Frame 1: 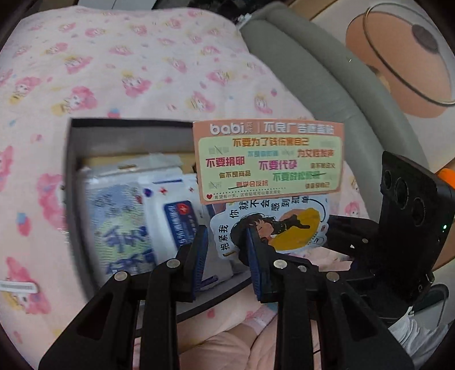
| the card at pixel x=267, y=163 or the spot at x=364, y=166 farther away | The spot at x=364, y=166 |
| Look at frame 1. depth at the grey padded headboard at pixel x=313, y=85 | 67.2 cm |
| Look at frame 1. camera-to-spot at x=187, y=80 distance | 44.4 cm |
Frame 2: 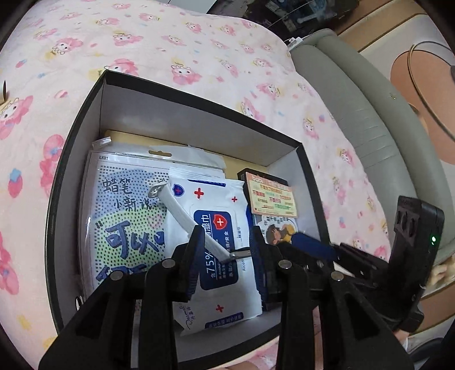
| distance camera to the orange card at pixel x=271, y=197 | 23.5 cm |
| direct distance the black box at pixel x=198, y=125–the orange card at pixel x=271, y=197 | 13.3 cm |
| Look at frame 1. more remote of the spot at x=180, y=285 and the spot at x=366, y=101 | The spot at x=366, y=101 |
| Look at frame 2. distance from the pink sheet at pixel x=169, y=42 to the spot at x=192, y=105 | 38.1 cm |
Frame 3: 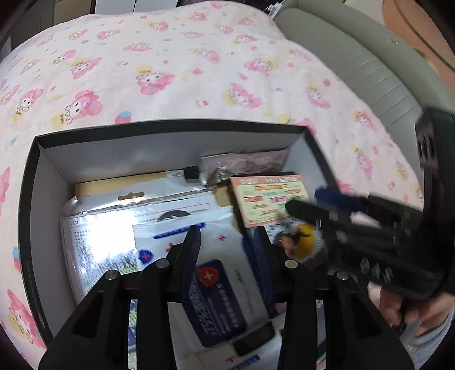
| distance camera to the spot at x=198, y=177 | 19.2 cm |
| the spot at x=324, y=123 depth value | 34.6 cm |
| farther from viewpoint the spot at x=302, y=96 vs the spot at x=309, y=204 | The spot at x=302, y=96 |
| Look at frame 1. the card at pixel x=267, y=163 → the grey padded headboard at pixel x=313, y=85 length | 82.5 cm |
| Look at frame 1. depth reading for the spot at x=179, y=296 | 6.2 cm |
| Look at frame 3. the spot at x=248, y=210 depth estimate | 16.3 cm |
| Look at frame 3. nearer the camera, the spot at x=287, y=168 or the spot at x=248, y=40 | The spot at x=287, y=168 |
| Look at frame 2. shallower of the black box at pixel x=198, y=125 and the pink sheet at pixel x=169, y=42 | The black box |
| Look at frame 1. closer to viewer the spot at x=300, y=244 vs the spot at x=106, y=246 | The spot at x=300, y=244 |
